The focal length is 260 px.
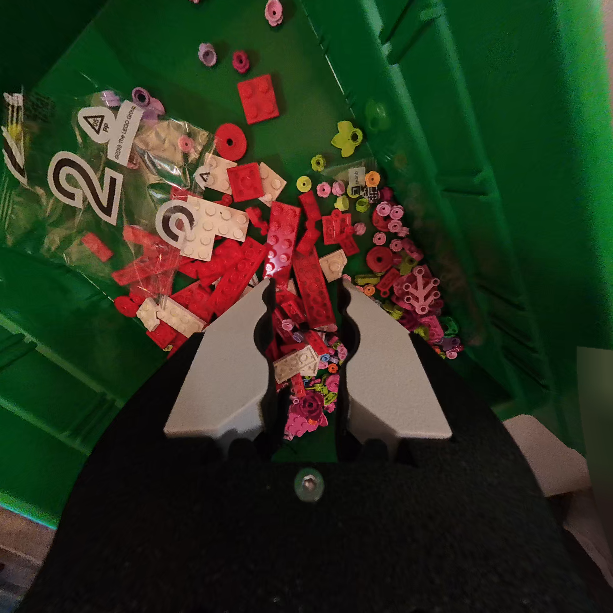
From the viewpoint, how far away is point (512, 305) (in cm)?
9.9

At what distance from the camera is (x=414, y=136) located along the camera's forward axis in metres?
0.091

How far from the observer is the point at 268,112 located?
0.122m

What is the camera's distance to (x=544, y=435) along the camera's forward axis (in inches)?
9.49

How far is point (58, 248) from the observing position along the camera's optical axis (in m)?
0.133

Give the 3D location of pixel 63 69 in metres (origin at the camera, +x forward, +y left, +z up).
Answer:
(0.117, 0.111, 0.108)

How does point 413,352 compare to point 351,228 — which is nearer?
point 413,352

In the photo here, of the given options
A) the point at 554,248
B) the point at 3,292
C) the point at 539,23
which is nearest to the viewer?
the point at 539,23

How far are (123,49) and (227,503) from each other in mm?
178

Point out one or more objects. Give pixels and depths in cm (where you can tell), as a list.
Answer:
- green bin [464, 166]: 7.9 cm
- clear plastic bag [99, 185]

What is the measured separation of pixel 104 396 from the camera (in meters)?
0.142

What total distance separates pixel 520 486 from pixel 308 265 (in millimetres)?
125

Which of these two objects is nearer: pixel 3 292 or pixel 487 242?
pixel 487 242

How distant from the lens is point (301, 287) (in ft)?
0.514

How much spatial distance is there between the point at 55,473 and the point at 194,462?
0.364 feet

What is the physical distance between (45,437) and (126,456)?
10.0 centimetres

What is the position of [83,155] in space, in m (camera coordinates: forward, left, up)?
(0.123, 0.106, 0.072)

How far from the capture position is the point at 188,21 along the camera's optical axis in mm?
111
